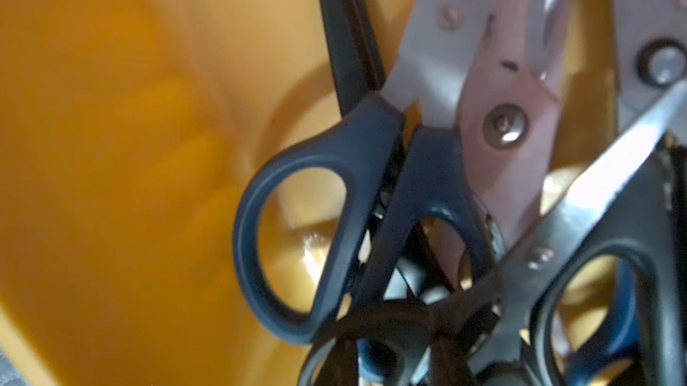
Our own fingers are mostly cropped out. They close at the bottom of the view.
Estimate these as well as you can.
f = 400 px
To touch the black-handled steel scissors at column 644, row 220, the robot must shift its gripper 2 inches right, 1 inch up and 0 inches forward.
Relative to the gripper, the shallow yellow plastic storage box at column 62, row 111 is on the left.
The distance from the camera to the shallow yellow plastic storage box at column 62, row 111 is 3 inches.
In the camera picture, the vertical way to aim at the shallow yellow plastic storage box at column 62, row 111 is up.
